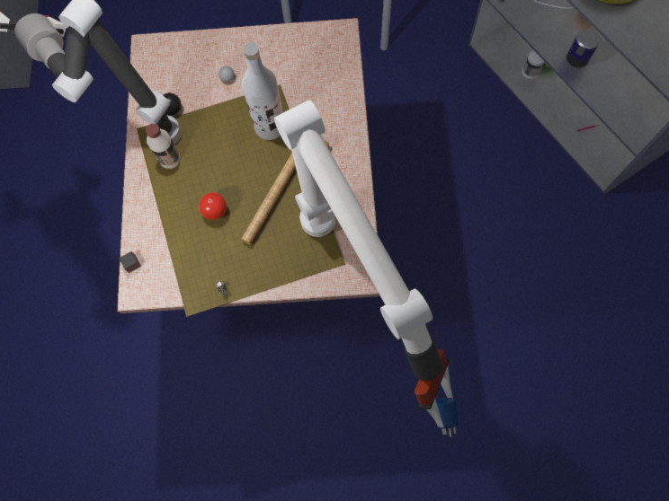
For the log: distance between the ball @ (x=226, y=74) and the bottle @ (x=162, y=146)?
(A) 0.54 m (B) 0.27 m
(B)
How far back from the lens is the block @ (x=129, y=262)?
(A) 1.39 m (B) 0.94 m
(A)
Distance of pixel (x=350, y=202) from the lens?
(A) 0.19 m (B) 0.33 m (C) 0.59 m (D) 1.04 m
(D)
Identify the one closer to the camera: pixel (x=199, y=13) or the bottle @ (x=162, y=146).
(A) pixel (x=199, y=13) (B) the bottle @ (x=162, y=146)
(B)
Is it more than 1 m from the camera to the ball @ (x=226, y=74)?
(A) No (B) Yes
(B)
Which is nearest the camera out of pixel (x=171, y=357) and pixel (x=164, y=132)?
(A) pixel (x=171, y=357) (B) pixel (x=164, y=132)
(B)
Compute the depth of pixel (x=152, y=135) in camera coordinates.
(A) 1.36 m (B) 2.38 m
(A)
